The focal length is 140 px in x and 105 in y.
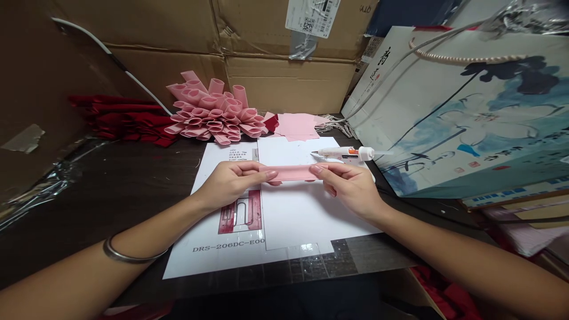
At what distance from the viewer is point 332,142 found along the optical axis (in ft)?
1.25

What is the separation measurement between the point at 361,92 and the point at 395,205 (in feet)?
1.29

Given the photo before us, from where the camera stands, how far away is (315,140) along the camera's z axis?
0.37m

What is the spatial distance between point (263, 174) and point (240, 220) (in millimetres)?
104

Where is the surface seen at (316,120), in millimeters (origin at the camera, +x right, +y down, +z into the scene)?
(96, -156, 414)

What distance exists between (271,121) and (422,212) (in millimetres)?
410

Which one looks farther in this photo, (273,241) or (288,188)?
(288,188)

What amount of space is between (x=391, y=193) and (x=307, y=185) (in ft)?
0.53

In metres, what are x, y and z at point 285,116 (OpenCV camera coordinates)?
(0.004, -0.172, 0.412)

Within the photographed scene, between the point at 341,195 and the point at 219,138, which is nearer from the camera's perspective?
the point at 341,195

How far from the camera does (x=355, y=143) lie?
1.284 feet

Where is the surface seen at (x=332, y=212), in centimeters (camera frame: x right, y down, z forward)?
(8.0, 11.4, 23.8)

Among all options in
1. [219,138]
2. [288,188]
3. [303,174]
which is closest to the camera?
[303,174]

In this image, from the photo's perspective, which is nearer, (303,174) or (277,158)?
(303,174)

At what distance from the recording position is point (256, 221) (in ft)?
0.72

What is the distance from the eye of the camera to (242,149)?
0.33 m

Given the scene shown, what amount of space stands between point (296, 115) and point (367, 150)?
0.26 meters

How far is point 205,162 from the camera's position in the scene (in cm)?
29.6

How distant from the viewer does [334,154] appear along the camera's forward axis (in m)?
0.28

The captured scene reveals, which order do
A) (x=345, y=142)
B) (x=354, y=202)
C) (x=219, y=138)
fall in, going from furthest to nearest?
(x=345, y=142)
(x=219, y=138)
(x=354, y=202)

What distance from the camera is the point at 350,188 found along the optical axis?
0.18 metres

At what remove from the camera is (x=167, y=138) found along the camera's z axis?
0.32 m

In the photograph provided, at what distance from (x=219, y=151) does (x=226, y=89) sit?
0.639 ft
